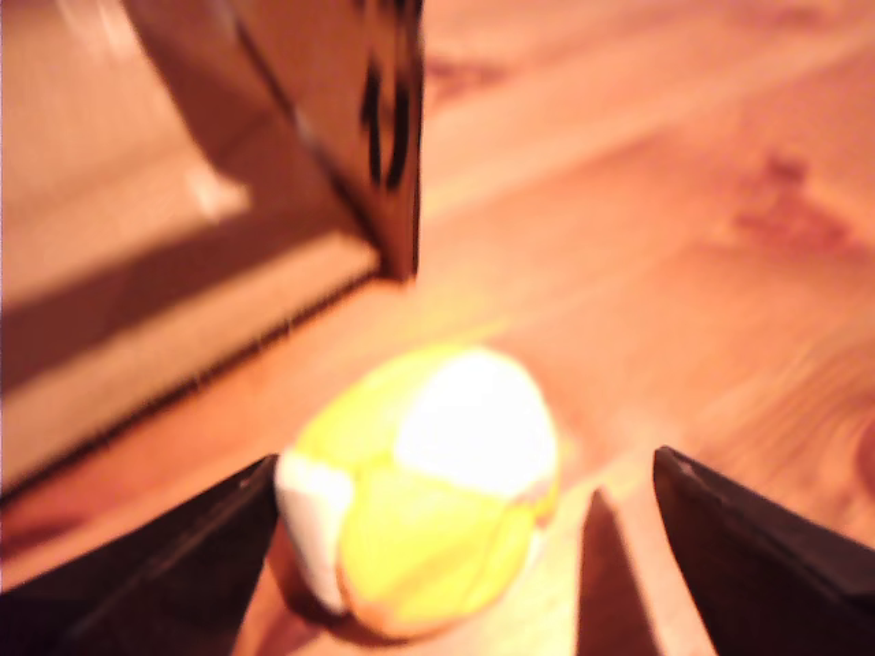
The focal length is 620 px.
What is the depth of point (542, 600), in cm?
13.4
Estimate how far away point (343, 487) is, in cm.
10.2
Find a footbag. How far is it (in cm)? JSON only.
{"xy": [423, 487], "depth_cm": 10.2}
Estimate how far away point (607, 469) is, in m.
0.151
